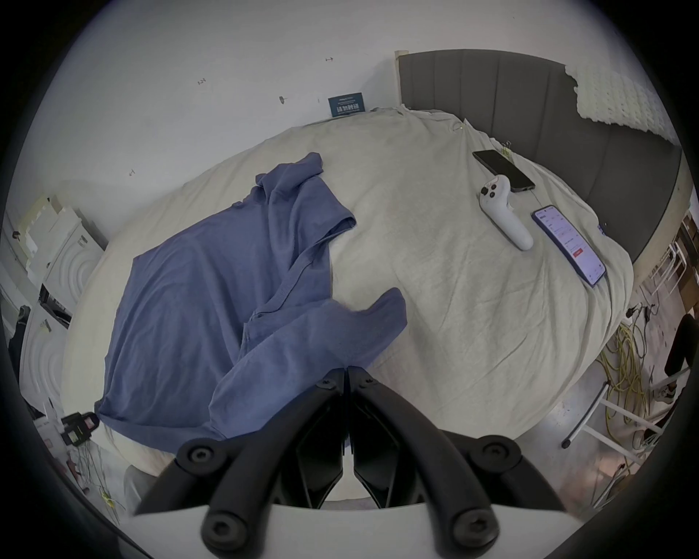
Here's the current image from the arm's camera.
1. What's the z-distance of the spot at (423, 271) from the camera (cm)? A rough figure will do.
24
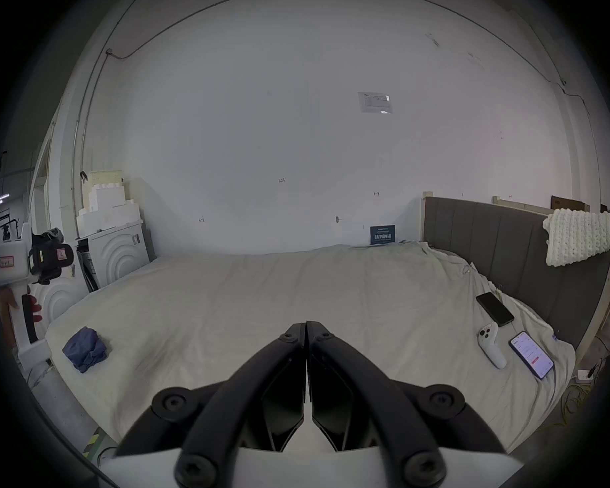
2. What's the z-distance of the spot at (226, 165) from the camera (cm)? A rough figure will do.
116
